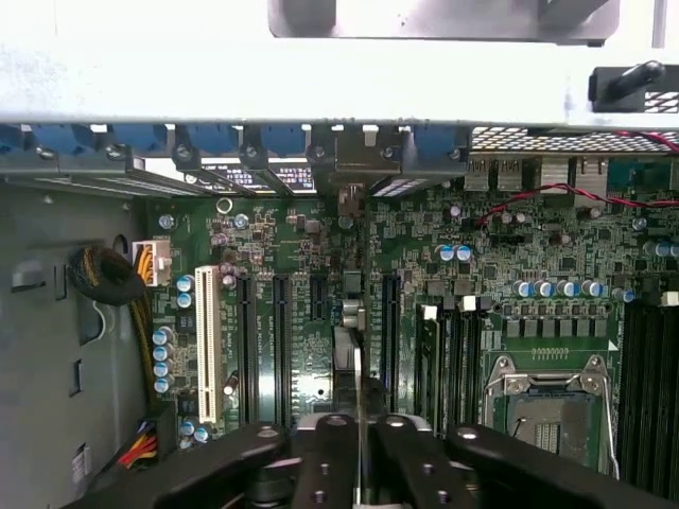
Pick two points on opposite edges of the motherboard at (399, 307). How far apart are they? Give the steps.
Physical size ≈ 27.5 cm
Endpoints: (153, 292), (624, 321)
Apparent size = √((624 − 153)² + (321 − 292)²) = 472 px
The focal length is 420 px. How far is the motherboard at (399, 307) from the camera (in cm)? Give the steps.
Depth = focal length × physical size ÷ apparent size = 420 × 27.5 ÷ 472 = 24.5 cm
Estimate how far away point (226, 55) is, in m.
0.081
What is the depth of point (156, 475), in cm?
8.5
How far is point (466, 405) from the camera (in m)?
0.244
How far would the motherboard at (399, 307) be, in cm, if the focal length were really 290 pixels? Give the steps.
Depth = focal length × physical size ÷ apparent size = 290 × 27.5 ÷ 472 = 16.9 cm
